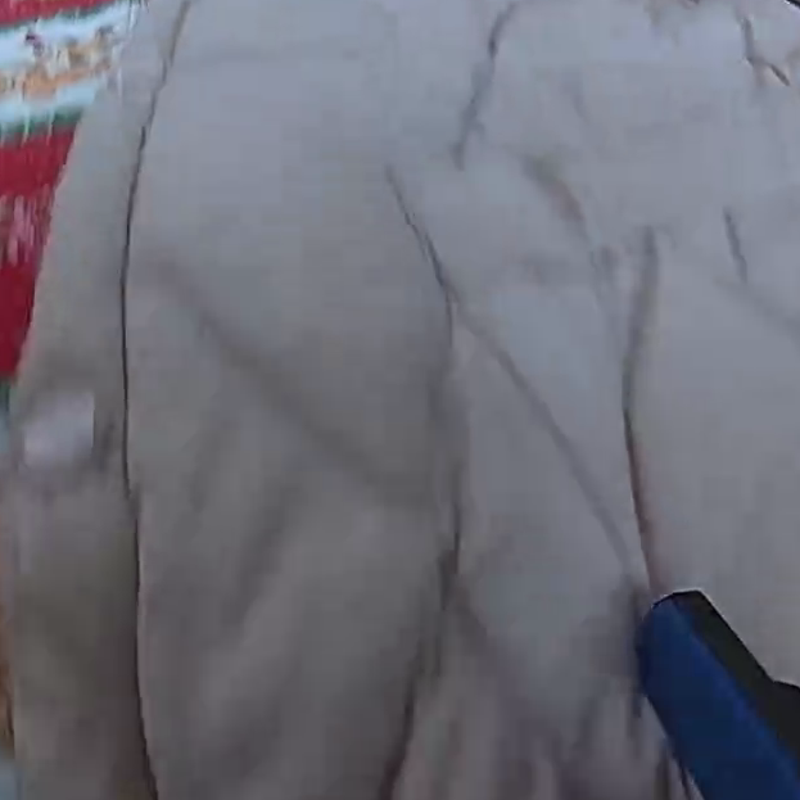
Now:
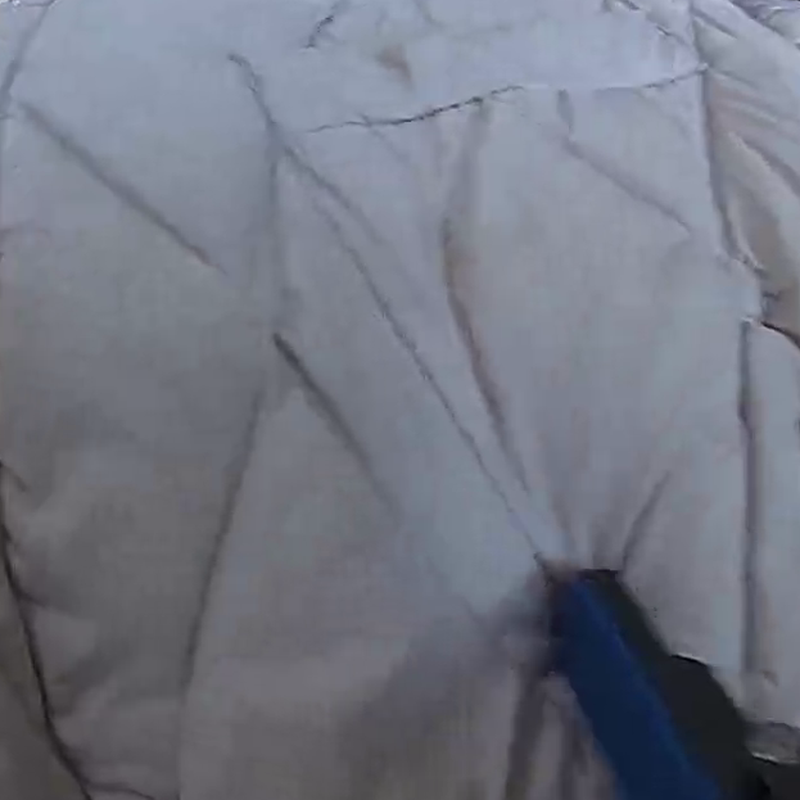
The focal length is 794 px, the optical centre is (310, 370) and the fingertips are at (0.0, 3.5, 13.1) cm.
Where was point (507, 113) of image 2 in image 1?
[679, 249]
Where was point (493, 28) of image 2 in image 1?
[653, 127]
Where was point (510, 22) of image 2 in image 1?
[669, 117]
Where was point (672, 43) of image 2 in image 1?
out of view
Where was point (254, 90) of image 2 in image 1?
[404, 210]
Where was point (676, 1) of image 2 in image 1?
out of view
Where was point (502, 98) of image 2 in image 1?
[672, 227]
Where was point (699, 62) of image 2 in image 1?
out of view
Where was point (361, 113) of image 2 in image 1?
[525, 245]
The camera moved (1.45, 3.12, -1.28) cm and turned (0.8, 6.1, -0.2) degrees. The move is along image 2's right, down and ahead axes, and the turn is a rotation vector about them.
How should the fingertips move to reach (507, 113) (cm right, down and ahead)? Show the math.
In image 1: (679, 249)
Lens distortion: large, but it mostly cancels out here
Without the rotation = (679, 249) rotated by (-0.8, -6.1, 0.2) degrees = (580, 266)
Shift in y = 266 − 113 = 153 px
Pixels from centre = 266 − 370 = -104 px
Depth = (focal length × move down − pixels from centre × move ahead) ÷ shift = (794 × 3.12 − (-104) × (-1.28)) ÷ 153 = (2477.28 − 133.12) ÷ 153 = 2344.16 ÷ 153 = 15.3 cm
Right of the camera ≈ 4.1 cm
Down from the camera ≈ -5.3 cm
From the fingertips = (right, down, depth) − fingertips = (4.1, -5.3, 15.3) − (0.0, 3.5, 13.1) = (4.1, -8.8, 2.2) cm
Would closing now pinch that exact spot? no
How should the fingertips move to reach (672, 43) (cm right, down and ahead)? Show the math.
In image 1: out of view, so can't triangulate
Estimated depth ≈ 17.4 cm
Right of the camera ≈ 9.2 cm
Down from the camera ≈ -8.3 cm
From the fingertips = (right, down, depth) − fingertips = (9.2, -8.3, 17.4) − (0.0, 3.5, 13.1) = (9.2, -11.8, 4.3) cm
Would closing now pinch that exact spot? no
